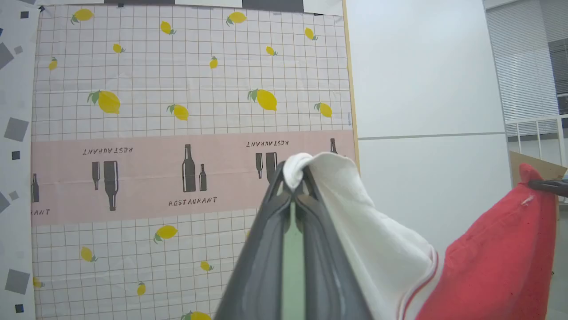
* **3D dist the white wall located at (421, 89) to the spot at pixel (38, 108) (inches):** 64.8
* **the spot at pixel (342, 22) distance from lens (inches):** 35.6
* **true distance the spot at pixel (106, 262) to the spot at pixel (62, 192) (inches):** 10.9
